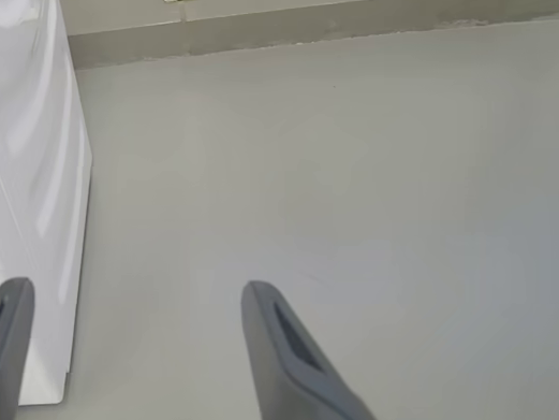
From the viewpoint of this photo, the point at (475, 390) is 51.1 centimeters away.
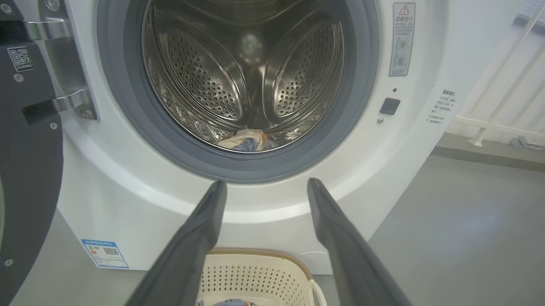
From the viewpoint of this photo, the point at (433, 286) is 52.2 centimeters away.
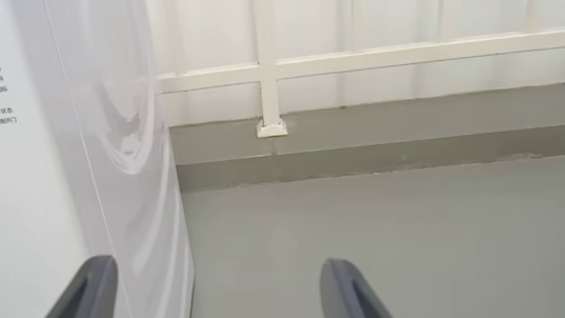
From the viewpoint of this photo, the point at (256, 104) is 119.2 centimeters away.
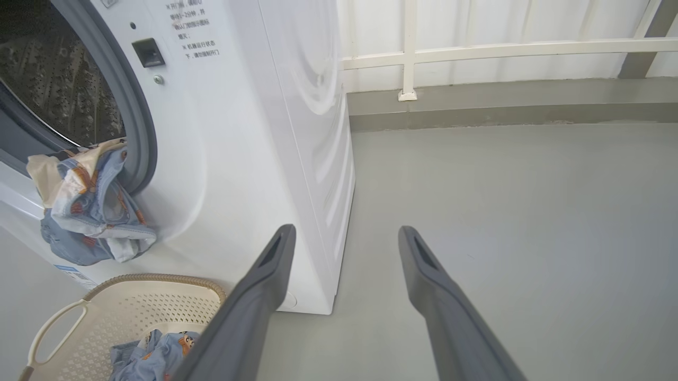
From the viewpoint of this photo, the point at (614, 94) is 81.6 centimeters away.
